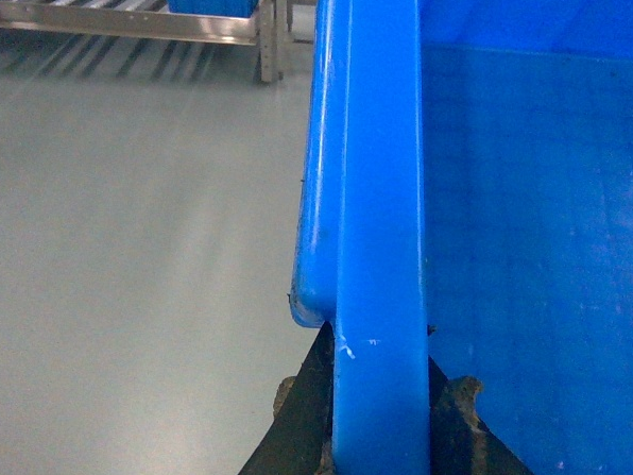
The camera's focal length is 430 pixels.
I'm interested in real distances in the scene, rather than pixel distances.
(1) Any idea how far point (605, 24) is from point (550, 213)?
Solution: I'd say 5 inches.
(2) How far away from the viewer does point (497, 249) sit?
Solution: About 9 inches.
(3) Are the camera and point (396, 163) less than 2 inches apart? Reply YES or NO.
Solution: NO
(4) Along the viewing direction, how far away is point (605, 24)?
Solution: 10 inches.
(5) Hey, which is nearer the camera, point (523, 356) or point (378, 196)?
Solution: Point (378, 196) is the nearer one.
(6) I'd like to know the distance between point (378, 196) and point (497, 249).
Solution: The distance is about 7 inches.
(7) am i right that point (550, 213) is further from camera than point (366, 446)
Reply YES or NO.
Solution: YES
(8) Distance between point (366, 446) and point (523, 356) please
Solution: My estimate is 7 inches.
